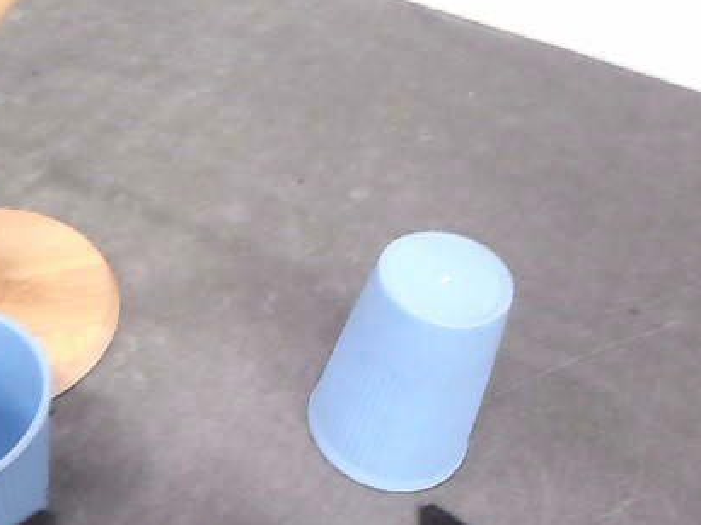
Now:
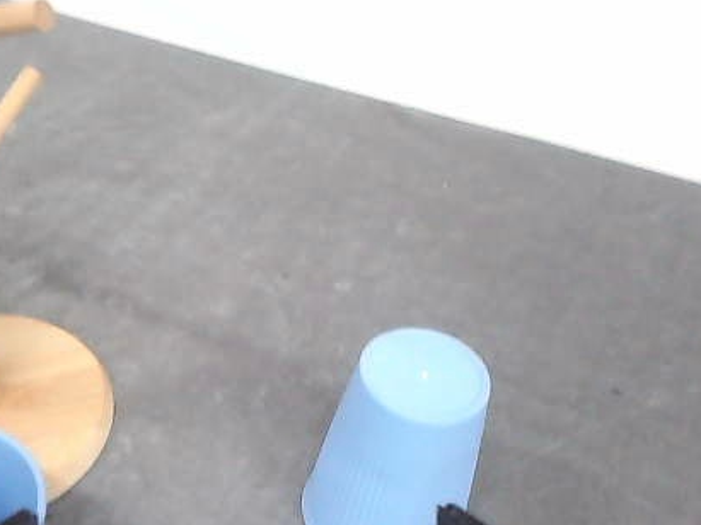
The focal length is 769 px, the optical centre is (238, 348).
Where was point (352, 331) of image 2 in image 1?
[366, 241]
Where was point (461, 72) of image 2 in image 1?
out of view
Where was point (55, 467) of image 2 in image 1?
[60, 362]
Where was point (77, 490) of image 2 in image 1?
[81, 386]
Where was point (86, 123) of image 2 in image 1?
[96, 13]
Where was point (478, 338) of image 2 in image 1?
[496, 252]
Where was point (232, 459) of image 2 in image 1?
[239, 363]
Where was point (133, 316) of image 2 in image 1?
[142, 215]
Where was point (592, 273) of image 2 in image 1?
[618, 191]
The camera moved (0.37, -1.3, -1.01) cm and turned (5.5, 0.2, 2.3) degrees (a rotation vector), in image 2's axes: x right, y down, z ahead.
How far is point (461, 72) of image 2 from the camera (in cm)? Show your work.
Match in image 1: out of view, so can't triangulate
Depth by eye ~ 68.8 cm
